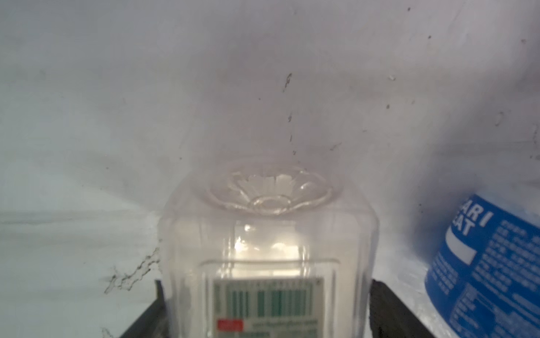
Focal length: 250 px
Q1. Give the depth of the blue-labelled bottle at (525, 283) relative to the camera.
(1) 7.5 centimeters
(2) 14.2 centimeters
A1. 1

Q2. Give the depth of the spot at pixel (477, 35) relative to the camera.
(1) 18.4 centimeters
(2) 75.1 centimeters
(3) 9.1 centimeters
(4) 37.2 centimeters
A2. 3

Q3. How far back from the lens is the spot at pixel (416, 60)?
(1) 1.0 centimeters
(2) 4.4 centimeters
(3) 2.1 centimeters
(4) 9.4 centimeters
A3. 4

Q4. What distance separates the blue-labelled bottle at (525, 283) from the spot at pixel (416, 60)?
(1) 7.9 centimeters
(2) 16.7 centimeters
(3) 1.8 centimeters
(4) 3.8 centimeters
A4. 1

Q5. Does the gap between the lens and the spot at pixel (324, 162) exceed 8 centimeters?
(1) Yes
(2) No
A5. 1

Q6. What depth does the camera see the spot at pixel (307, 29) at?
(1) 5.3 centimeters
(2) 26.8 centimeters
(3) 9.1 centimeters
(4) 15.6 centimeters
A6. 3

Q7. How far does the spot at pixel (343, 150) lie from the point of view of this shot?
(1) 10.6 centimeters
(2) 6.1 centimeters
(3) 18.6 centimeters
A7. 1

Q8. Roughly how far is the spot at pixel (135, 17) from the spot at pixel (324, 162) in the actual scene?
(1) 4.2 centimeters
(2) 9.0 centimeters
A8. 2

